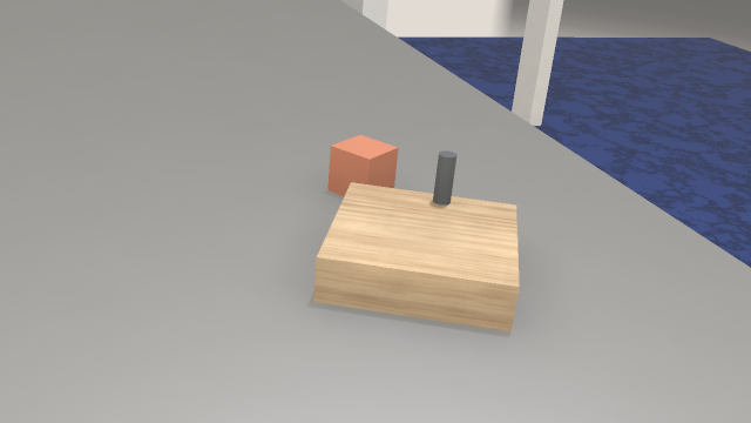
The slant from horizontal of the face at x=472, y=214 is 0 deg.
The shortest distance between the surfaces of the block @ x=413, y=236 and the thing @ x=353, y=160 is 2.9cm.
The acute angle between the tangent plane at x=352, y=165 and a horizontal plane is 90 deg.
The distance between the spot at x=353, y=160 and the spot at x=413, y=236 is 11.3cm.
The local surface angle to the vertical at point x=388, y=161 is 0 deg.
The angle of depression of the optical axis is 25 deg.
